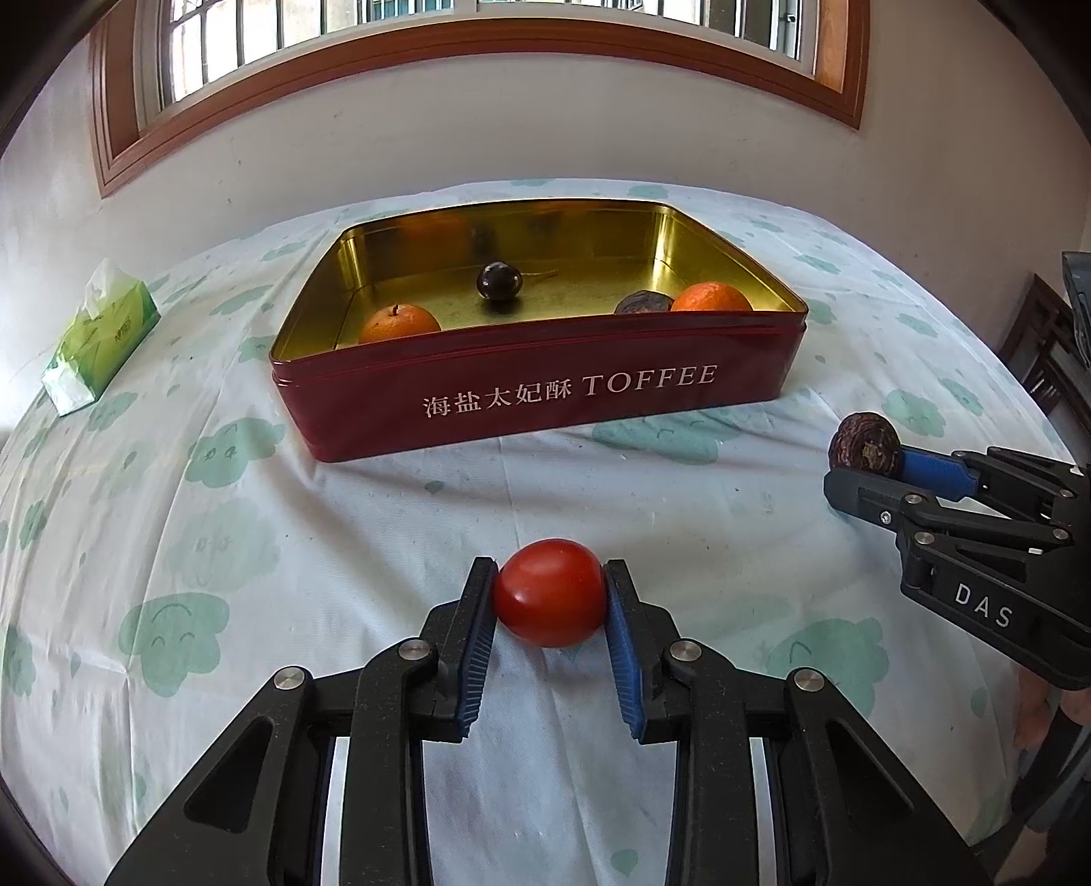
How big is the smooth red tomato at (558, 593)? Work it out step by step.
Actual size ≈ 2.9 cm
Endpoints: (494, 593), (605, 593)
Apparent size = 605 − 494 = 111 px
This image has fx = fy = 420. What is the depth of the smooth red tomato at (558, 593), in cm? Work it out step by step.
Depth = focal length × actual size / apparent size = 420 × 2.9 / 111 = 11.0 cm
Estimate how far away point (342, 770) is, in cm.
8.5
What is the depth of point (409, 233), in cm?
25.0
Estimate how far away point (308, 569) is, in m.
0.128
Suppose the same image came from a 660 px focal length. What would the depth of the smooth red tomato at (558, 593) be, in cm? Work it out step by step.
Depth = focal length × actual size / apparent size = 660 × 2.9 / 111 = 17.2 cm
